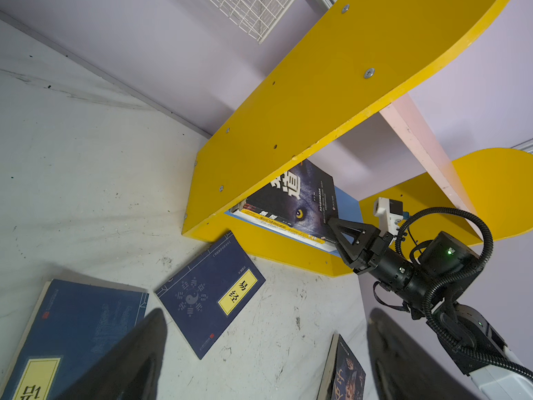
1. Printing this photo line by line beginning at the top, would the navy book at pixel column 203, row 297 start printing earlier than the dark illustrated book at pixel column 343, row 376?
yes
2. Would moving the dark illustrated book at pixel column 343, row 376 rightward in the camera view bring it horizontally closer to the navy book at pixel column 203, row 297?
no
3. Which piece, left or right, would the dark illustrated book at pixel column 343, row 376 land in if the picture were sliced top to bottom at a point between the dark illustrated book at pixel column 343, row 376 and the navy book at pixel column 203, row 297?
right
